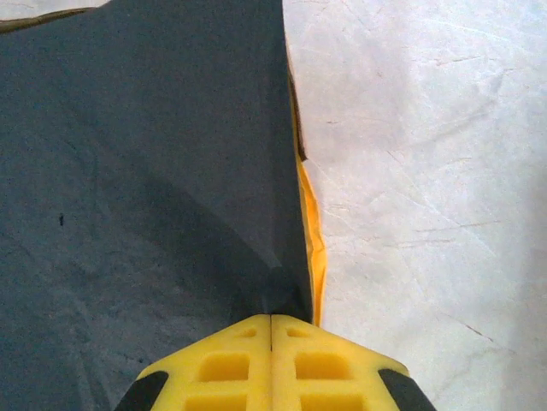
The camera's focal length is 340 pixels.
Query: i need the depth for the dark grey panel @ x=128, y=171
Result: about 18cm
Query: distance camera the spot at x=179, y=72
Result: about 17cm
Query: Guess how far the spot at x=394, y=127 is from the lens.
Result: about 18cm
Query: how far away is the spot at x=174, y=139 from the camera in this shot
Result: about 18cm
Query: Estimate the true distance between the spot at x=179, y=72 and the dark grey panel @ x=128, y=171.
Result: about 6cm
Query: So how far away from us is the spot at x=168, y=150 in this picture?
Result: about 18cm
